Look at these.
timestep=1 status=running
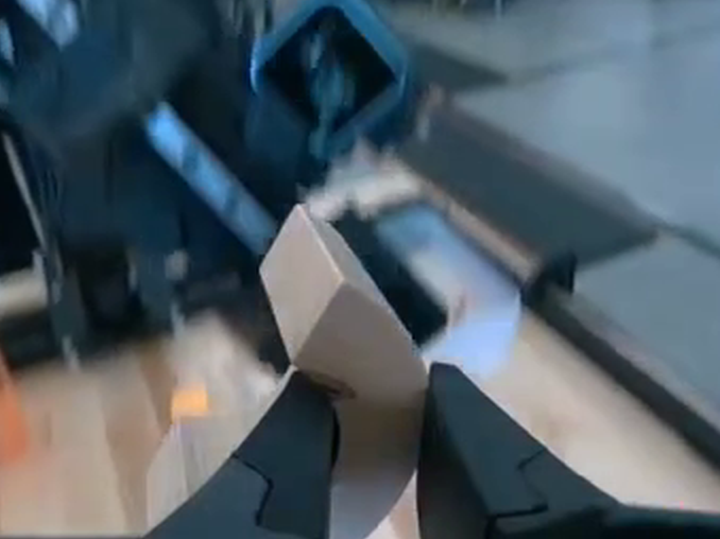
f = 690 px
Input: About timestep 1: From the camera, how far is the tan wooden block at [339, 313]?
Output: about 97 millimeters
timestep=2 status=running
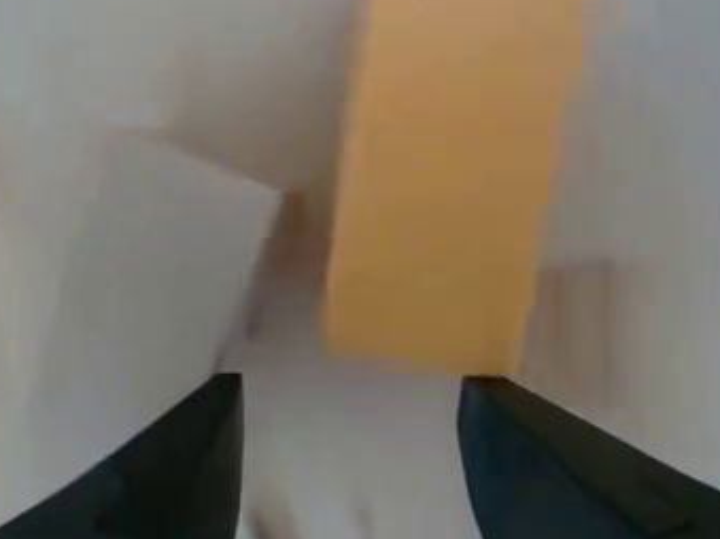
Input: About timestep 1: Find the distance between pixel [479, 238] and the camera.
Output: about 721 millimeters
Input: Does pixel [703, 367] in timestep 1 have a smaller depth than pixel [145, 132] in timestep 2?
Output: nope
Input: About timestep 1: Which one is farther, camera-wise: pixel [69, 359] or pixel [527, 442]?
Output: pixel [69, 359]
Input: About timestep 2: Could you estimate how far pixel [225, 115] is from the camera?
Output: about 127 millimeters
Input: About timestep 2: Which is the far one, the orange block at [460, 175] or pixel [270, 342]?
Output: pixel [270, 342]
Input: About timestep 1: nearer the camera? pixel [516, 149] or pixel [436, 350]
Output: pixel [436, 350]
